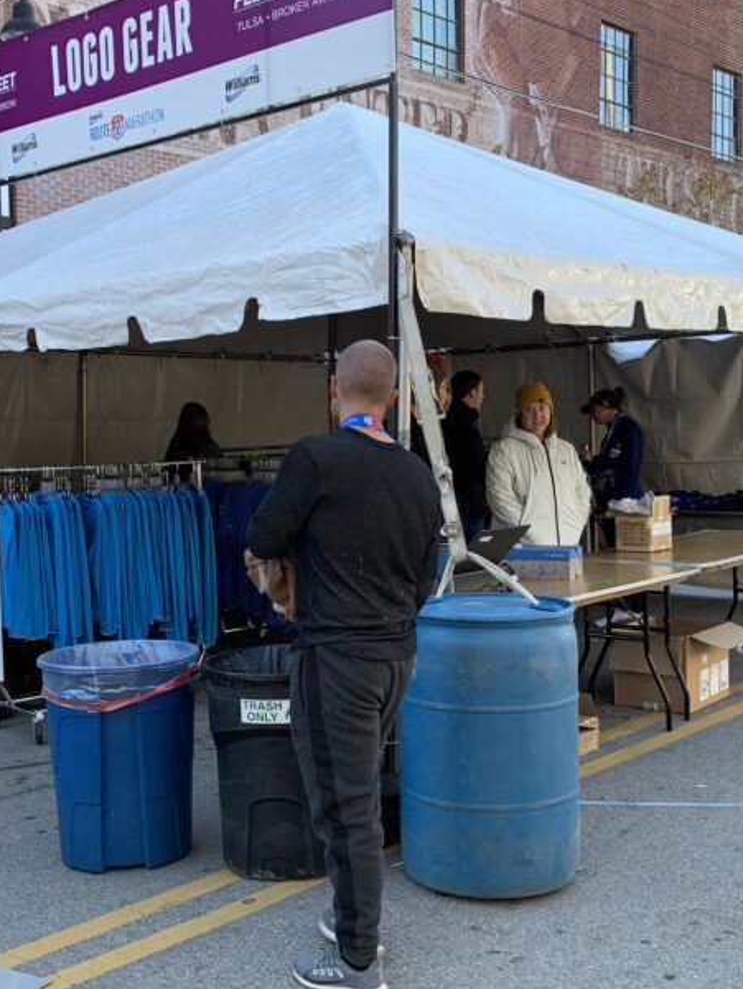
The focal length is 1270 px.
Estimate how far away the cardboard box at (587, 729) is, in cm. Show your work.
Endpoints: (585, 692), (585, 758)
Real span ≈ 35.3 cm
Span in pixels = 758 − 692 = 66 px
Distance = focal length × real span / span in pixels = 1270 × 35.3 / 66 = 679.3 cm
